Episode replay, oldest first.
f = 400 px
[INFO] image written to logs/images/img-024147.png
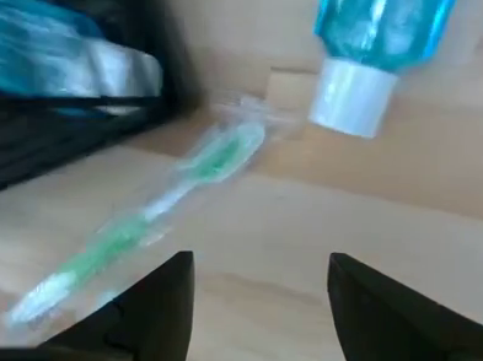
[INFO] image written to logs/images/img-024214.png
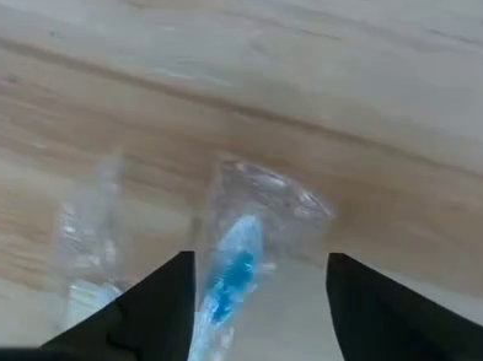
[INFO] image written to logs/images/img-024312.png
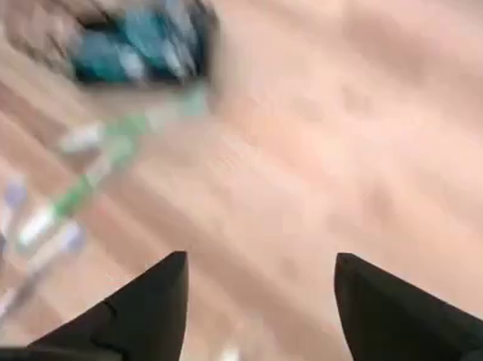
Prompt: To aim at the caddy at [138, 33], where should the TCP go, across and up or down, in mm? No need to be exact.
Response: left by 97 / up by 72

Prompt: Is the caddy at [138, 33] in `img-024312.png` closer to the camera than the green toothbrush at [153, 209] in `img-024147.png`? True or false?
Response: false

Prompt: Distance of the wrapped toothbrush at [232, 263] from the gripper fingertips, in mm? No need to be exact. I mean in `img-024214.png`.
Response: 19

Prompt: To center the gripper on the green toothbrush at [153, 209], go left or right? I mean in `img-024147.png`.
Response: left

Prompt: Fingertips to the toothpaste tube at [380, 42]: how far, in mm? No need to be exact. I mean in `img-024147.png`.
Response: 76

